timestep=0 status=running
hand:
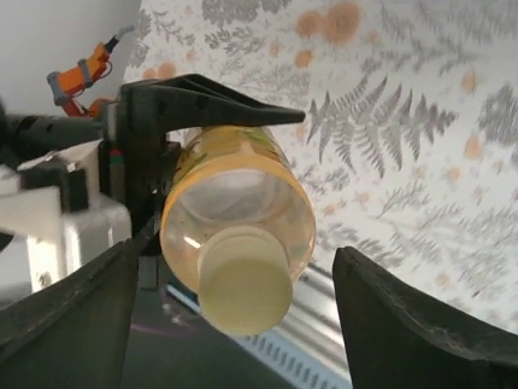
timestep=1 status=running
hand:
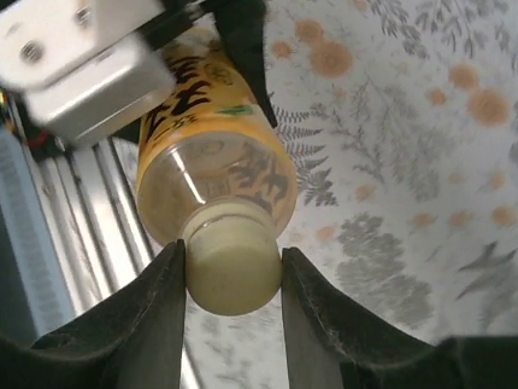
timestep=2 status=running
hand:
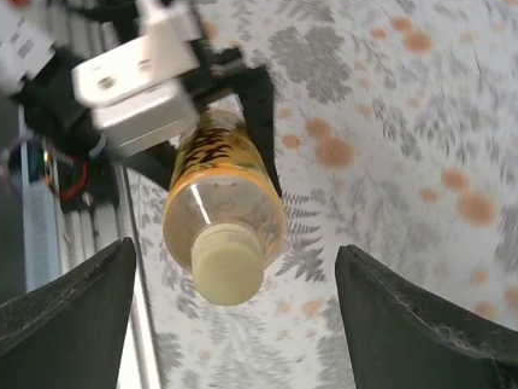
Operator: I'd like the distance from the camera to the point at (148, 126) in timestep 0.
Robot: In camera coordinates, the point at (148, 126) in timestep 0 has a depth of 9 inches.
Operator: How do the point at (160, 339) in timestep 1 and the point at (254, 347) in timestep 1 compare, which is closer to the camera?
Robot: Of the point at (160, 339) in timestep 1 and the point at (254, 347) in timestep 1, the lower depth value goes to the point at (160, 339) in timestep 1.
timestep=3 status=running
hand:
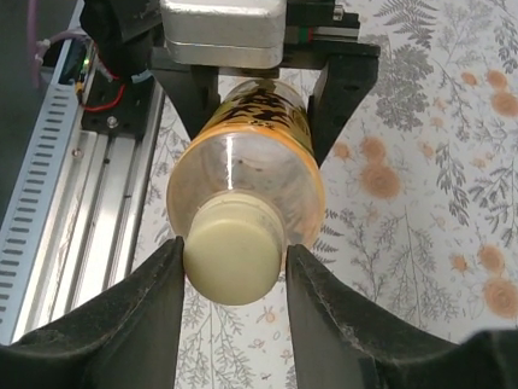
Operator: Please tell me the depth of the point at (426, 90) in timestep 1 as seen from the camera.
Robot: Relative to the camera, the point at (426, 90) in timestep 1 sits at a depth of 20 inches.
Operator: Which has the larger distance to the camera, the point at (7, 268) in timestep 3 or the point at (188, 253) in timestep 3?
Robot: Given the point at (7, 268) in timestep 3 and the point at (188, 253) in timestep 3, the farther one from the lens is the point at (7, 268) in timestep 3.
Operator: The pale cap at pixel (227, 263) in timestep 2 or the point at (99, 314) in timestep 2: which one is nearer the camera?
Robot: Looking at the pale cap at pixel (227, 263) in timestep 2 and the point at (99, 314) in timestep 2, what sits nearer the lens is the point at (99, 314) in timestep 2.
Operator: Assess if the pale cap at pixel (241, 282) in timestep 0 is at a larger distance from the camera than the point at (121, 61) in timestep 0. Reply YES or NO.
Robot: NO.
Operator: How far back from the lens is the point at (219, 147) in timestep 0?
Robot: As far as I can tell, the point at (219, 147) in timestep 0 is 8 inches from the camera.
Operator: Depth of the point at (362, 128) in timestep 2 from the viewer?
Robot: The point at (362, 128) in timestep 2 appears at a camera distance of 24 inches.
